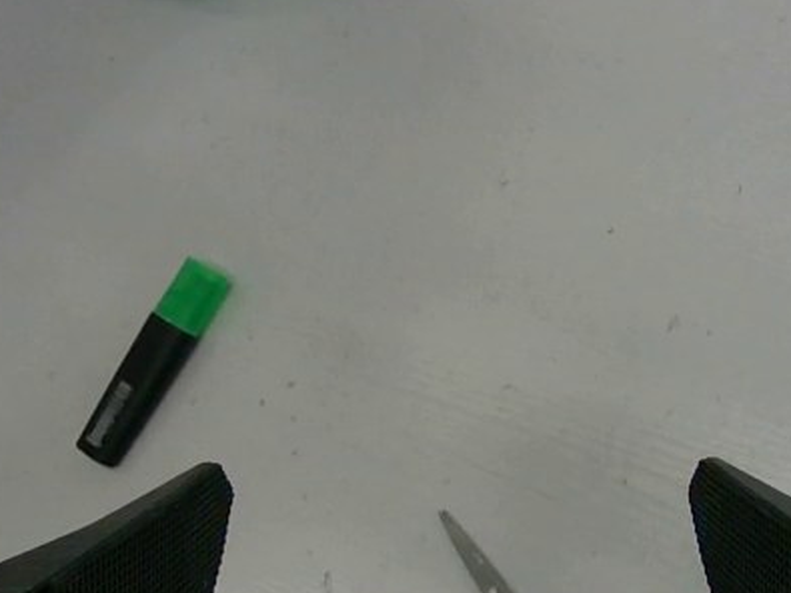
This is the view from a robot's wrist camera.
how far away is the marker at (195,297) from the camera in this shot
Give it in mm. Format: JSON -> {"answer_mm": 370}
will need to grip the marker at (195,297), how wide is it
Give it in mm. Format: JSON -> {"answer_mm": 24}
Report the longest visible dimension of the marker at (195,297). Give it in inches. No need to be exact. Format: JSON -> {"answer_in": 4}
